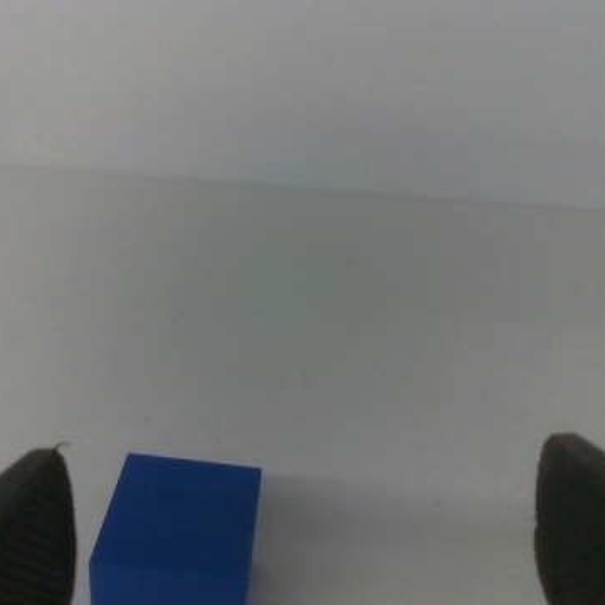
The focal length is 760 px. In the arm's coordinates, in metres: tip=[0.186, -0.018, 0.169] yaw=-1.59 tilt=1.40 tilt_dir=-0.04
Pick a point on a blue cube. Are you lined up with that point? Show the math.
Blue cube: pixel (175, 530)
Spot straight below the gripper: below the picture
Gap right in the picture ≈ -0.027 m
Gap up in the picture ≈ 0.093 m
Picture right, in the arm's axes = (cos(yaw), sin(yaw)) = (cos(-1.59), sin(-1.59)) = (-0.019, -1.000)
Picture up, in the arm's axes = (-sin(yaw), cos(yaw)) = (1.000, -0.019)
Move = gap right · picture right + gap up · picture up = -0.027 · (-0.019, -1.000) + 0.093 · (1.000, -0.019) = (0.094, 0.025) m
Goal = tip + move = (0.186, -0.018) + (0.094, 0.025) = (0.280, 0.007) m
Distance to move = √(0.094² + 0.025²) = 0.097 m
Lined up (within 0.02 m)? 0.097 ≥ 0.02, so no
